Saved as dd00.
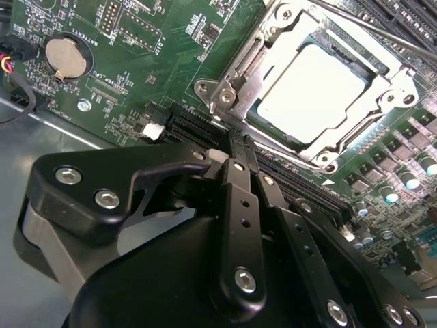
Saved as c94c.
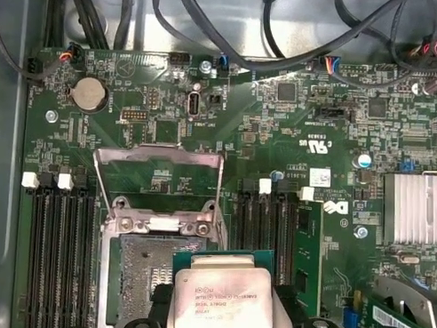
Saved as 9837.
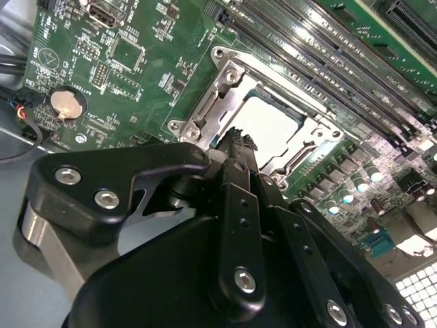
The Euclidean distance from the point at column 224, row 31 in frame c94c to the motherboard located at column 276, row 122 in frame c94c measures 7.3 centimetres.
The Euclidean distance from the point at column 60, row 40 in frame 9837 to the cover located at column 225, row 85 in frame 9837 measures 9.9 centimetres.
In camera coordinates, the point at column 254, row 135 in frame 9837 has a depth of 17.7 centimetres.
